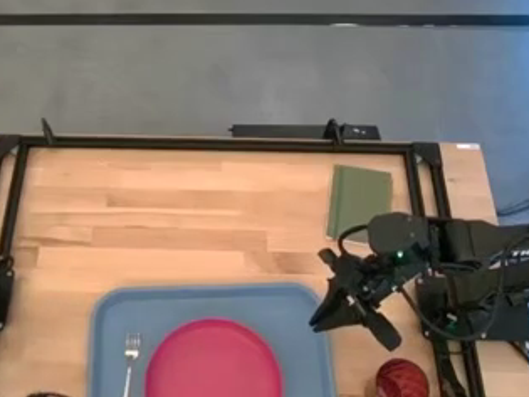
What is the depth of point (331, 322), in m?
0.82
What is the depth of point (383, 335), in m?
0.74
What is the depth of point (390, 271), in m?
0.79
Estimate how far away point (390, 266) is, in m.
0.79
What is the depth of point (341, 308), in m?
0.81
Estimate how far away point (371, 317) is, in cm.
76.1
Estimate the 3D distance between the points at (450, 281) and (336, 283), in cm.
25.5
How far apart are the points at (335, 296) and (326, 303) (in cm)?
1.7
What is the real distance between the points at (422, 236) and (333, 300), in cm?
17.8
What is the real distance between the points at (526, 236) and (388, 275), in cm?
18.9
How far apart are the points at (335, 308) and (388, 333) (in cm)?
11.9
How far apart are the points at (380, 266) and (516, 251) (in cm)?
18.0
